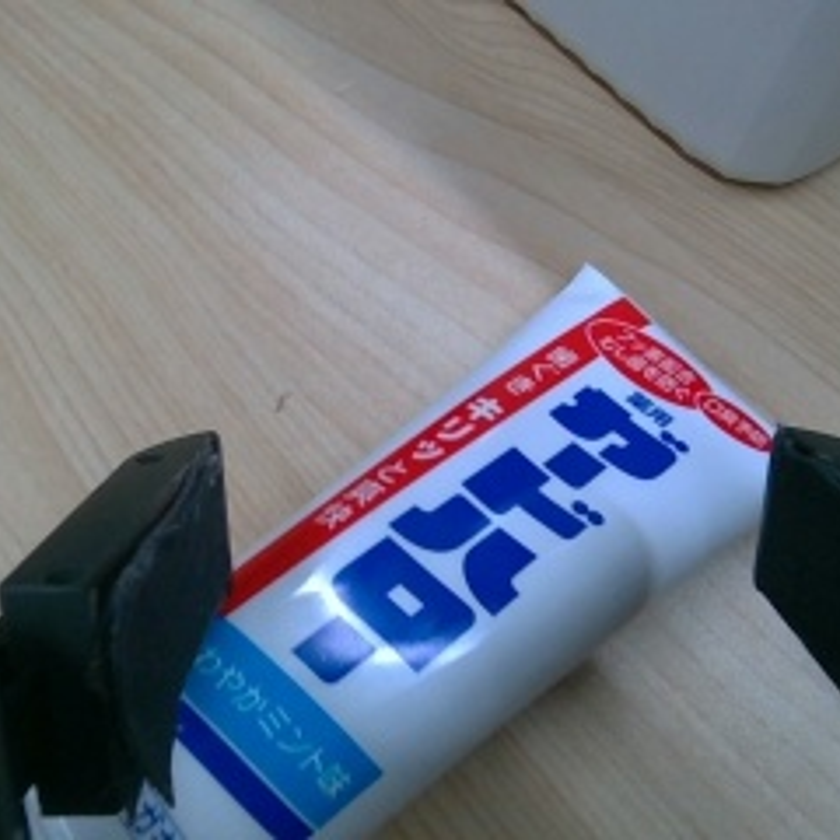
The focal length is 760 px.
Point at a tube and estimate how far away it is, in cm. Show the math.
Position in the image: (477, 565)
Edges: (334, 491), (516, 704)
Size in pixels = √((516 − 334)² + (704 − 491)²) = 280 px
True size ≈ 4.1 cm
Depth = focal length × true size / size in pixels = 760 × 4.1 / 280 = 11.1 cm
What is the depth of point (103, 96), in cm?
18.2
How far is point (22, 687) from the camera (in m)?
0.061
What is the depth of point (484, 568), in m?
0.108
